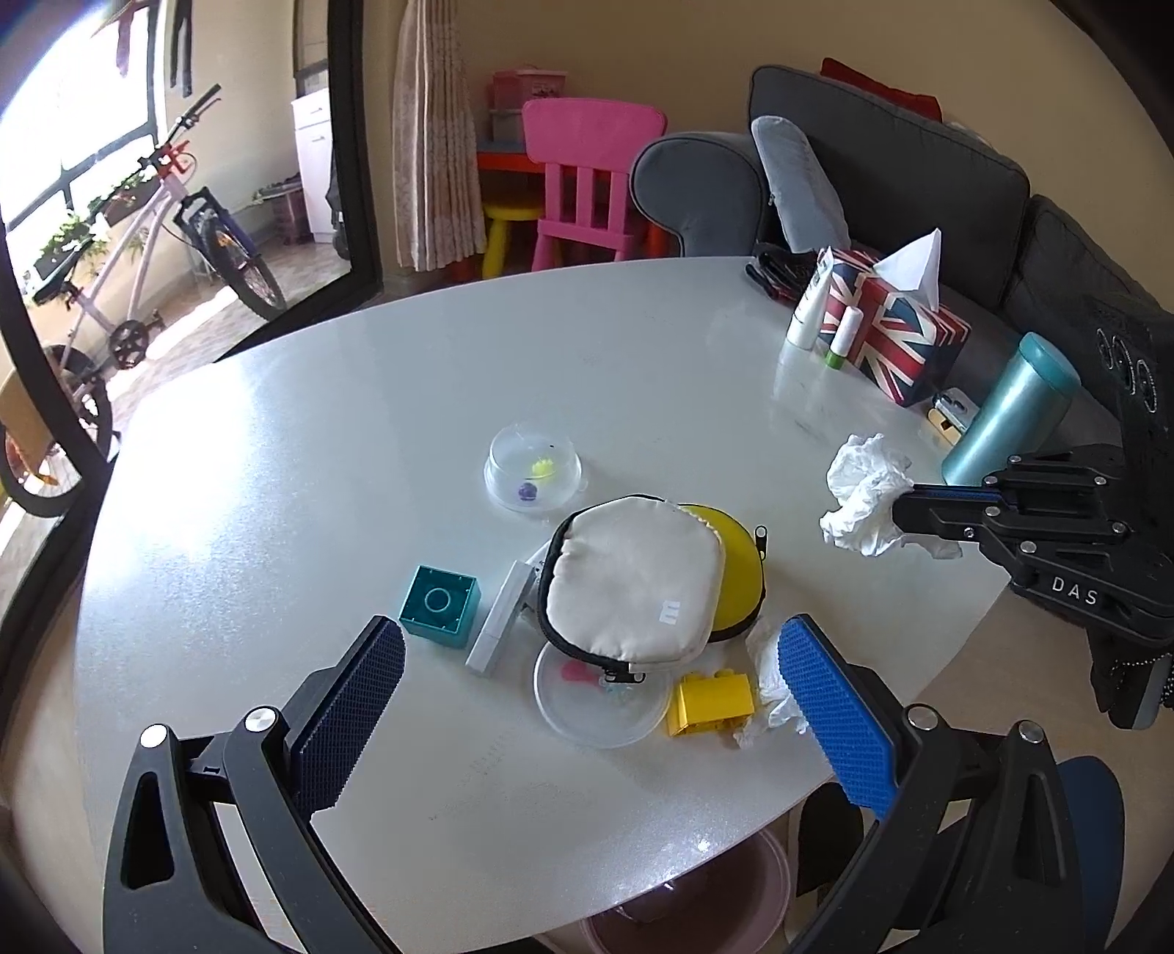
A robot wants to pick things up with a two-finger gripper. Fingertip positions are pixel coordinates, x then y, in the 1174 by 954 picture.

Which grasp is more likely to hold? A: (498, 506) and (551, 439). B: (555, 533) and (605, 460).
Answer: A

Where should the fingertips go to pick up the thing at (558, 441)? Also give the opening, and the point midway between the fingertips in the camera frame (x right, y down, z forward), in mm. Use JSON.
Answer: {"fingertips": [[475, 505], [577, 439]], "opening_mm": 83, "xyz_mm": [-41, -18, 281]}

